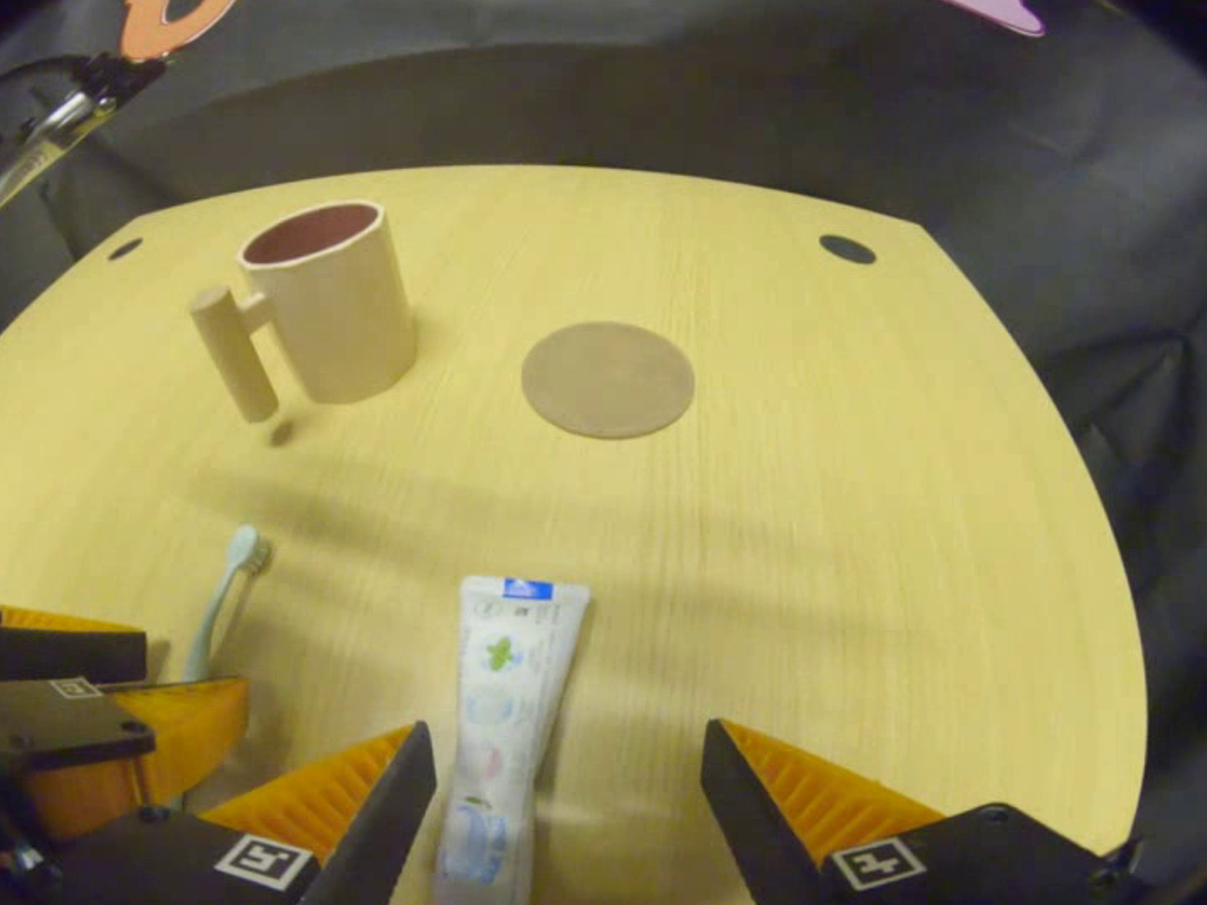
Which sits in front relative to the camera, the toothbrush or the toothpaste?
The nearer one is the toothpaste.
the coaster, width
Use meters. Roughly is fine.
It's about 0.10 m across.
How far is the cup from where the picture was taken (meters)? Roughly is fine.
I'd say 0.23 m.
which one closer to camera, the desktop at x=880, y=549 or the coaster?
The desktop is nearer.
